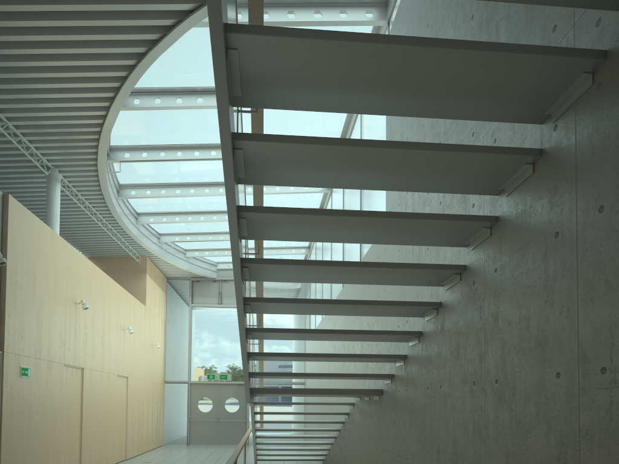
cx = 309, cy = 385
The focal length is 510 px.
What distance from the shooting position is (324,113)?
8282mm

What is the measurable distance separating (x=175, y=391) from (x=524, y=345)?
51.4 feet

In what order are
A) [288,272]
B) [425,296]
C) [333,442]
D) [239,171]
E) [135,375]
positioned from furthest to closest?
[135,375]
[333,442]
[425,296]
[288,272]
[239,171]

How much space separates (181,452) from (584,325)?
532 inches

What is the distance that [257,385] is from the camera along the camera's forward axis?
17.6 meters

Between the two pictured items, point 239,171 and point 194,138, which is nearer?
point 239,171

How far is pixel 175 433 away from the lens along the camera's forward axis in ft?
56.6

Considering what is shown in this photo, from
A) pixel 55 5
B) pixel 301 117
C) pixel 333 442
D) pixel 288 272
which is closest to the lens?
pixel 288 272

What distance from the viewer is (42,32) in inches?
212

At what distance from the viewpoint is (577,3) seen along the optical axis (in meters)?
1.96

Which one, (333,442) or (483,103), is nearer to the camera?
(483,103)

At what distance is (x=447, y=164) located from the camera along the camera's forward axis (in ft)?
8.59

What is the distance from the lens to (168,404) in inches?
680

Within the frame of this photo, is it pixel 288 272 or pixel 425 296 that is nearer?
pixel 288 272

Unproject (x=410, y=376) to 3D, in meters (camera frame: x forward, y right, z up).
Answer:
(4.77, 0.94, 0.08)

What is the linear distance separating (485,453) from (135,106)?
7.07 meters

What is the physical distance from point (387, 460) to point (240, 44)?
14.3 feet

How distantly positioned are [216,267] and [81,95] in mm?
11012

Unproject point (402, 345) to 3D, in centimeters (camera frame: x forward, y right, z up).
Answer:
(508, 92, 39)

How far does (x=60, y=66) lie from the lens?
603 cm

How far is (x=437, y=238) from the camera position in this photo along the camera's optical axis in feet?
10.9

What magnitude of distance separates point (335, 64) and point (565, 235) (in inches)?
49.2

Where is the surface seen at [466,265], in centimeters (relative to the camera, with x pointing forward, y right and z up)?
(346, 106, 81)
